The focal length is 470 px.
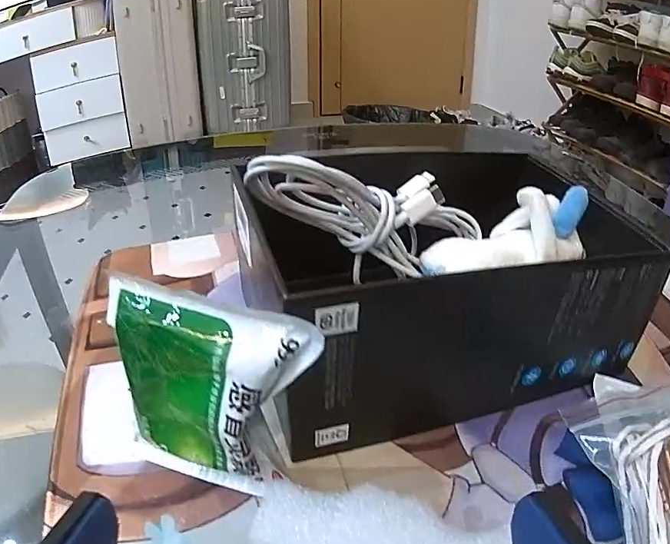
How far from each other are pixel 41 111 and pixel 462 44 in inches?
83.00

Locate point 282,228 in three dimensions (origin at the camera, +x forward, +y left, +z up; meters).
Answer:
(0.239, 0.026, 0.022)

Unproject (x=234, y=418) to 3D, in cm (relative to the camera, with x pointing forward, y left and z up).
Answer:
(12.8, 2.9, -4.1)

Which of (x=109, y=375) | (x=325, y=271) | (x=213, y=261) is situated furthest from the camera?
(x=213, y=261)

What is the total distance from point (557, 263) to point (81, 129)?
6.219ft

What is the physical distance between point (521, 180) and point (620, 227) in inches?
3.03

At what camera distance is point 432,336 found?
0.148 m

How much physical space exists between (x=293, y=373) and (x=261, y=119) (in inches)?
71.96

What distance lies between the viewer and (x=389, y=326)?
140 millimetres

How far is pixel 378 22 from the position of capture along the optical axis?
2.203 metres

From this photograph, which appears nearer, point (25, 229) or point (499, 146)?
point (25, 229)

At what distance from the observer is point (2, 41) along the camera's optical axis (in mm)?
1294

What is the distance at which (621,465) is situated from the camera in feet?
0.443

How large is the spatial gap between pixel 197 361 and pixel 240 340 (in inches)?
0.59

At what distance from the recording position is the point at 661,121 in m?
1.188

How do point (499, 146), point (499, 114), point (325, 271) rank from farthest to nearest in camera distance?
1. point (499, 114)
2. point (499, 146)
3. point (325, 271)

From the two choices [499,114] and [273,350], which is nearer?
[273,350]

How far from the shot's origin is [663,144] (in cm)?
130.4

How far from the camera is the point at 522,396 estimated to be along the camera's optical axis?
186 millimetres

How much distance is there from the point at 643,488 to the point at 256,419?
5.28 inches

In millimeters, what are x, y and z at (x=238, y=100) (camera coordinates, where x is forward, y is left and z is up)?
(1745, 365, 684)

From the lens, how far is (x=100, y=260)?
0.291 m

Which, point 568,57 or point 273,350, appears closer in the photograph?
point 273,350
